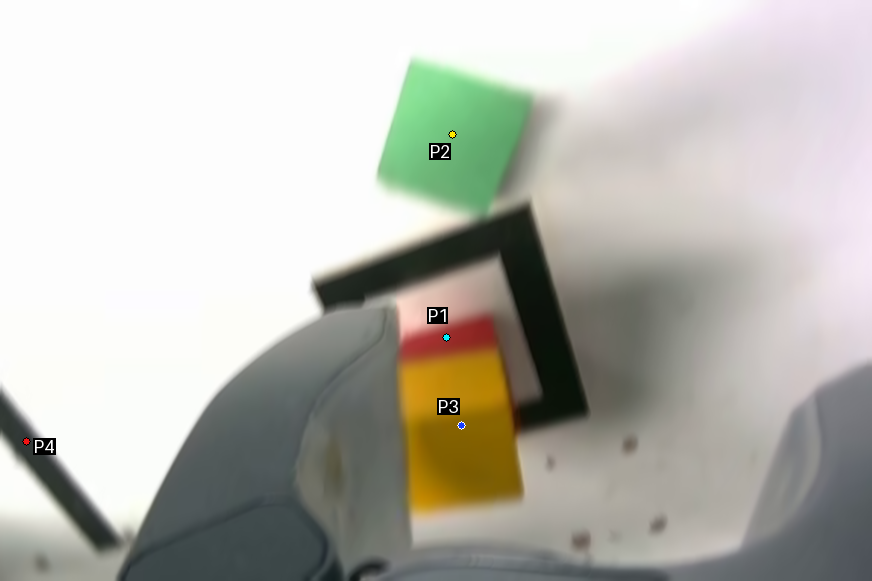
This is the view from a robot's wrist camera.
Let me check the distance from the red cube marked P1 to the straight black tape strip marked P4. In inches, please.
~9.0 inches
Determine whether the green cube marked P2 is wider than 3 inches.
No.
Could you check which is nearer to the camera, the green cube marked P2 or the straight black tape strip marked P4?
Pretty sure it's the green cube.
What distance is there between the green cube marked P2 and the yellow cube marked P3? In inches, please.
Roughly 3.7 inches in a straight line.
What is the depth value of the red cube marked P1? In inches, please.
Somewhere near 9.8 inches.
